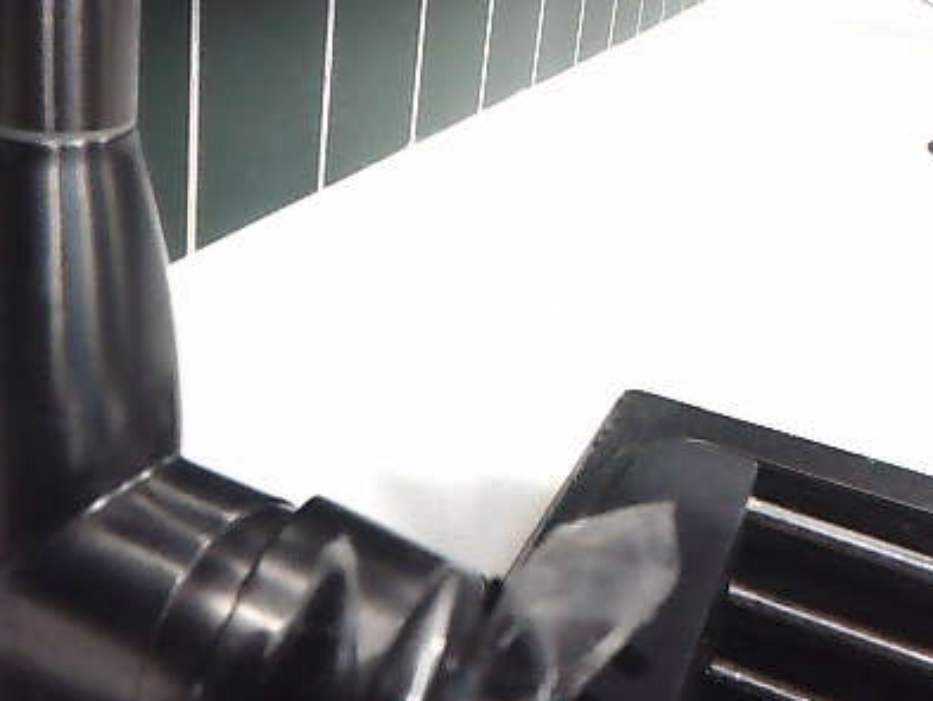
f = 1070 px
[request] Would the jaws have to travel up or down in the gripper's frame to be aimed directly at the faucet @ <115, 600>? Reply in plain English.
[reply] Move the gripper down.
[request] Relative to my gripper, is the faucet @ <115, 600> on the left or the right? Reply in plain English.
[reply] Left for the faucet @ <115, 600>.
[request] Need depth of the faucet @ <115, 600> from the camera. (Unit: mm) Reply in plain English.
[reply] Somewhere near 148 mm.
